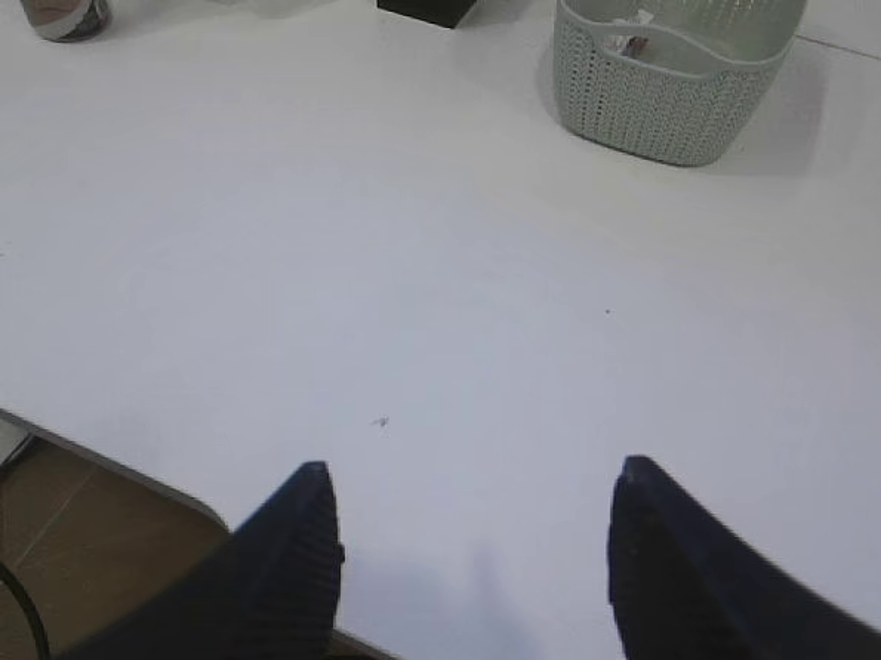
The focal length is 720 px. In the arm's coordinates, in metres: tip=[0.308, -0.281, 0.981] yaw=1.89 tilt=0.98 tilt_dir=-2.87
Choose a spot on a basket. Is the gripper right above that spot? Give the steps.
Basket: pixel (662, 80)
Where the gripper would land: (428, 657)
Gap right in the image ≈ 0.140 m
Gap up in the image ≈ 0.325 m
Image right, in the arm's axes = (cos(yaw), sin(yaw)) = (cos(1.89), sin(1.89)) = (-0.314, 0.949)
Image up, in the arm's axes = (-sin(yaw), cos(yaw)) = (-0.949, -0.314)
Move = gap right × image right + gap up × image up = 0.140 × (-0.314, 0.949) + 0.325 × (-0.949, -0.314) = (-0.352, 0.031) m
Goal = tip + move = (0.308, -0.281) + (-0.352, 0.031) = (-0.044, -0.250) m
Length of the move = √((-0.352)² + 0.031²) = 0.353 m
Lined up (within 0.02 m)? 0.353 ≥ 0.02, so no
